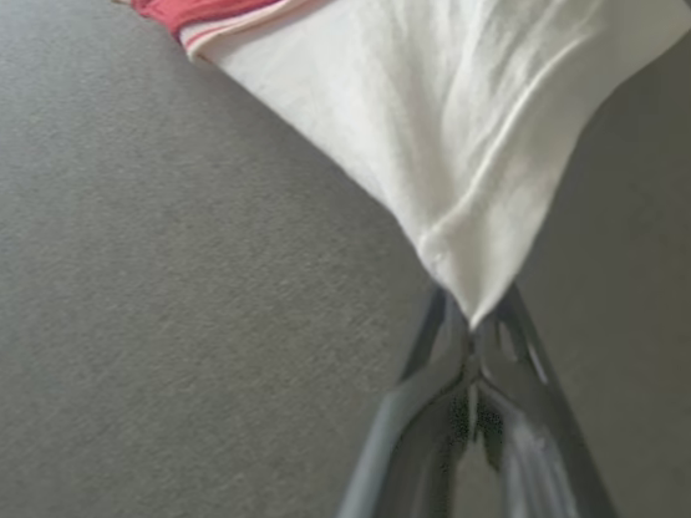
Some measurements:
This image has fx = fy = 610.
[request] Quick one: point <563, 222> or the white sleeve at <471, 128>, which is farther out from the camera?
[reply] point <563, 222>
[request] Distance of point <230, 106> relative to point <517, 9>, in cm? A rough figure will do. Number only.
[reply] 12
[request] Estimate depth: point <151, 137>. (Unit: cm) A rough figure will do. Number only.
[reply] 23
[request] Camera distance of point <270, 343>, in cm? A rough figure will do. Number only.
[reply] 19
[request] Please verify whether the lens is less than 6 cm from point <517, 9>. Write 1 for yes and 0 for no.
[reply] 0
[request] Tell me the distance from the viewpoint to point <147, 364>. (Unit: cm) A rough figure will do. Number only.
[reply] 20
